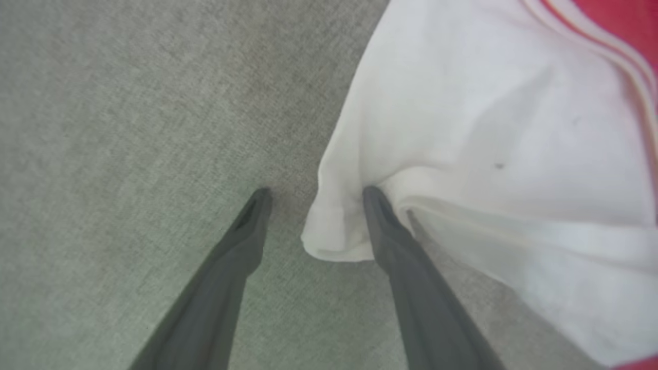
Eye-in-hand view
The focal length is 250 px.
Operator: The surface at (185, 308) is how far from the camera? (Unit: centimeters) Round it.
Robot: around 6 centimeters
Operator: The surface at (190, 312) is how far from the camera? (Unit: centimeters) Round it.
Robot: around 5 centimeters
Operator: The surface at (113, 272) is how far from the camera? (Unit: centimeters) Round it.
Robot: around 11 centimeters
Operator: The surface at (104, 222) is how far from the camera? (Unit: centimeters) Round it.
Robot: around 11 centimeters
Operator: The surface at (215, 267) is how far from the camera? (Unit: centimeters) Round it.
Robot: around 7 centimeters
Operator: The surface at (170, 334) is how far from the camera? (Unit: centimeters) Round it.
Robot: around 5 centimeters
